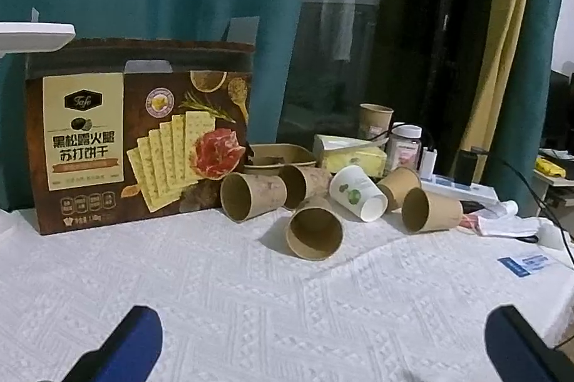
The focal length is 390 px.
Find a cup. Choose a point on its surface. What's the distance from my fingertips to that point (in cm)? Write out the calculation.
Where the fingertips would meet: pixel (320, 296), depth ≈ 13.1 cm
Cup: pixel (352, 186), depth ≈ 63.6 cm
Ahead = object depth − fingertip depth = 63.6 − 13.1 = 50.5 cm
Right of the fingertips ≈ 5.1 cm
Down from the fingertips ≈ -5.1 cm
Total distance = √(ahead² + right² + down²) = √(50.5² + 5.1² + (-5.1)²) = 51.0 cm
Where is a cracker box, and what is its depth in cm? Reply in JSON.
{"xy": [136, 127], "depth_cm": 47.4}
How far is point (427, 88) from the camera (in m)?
1.293
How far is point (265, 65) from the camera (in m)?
0.661
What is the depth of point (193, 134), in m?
0.535
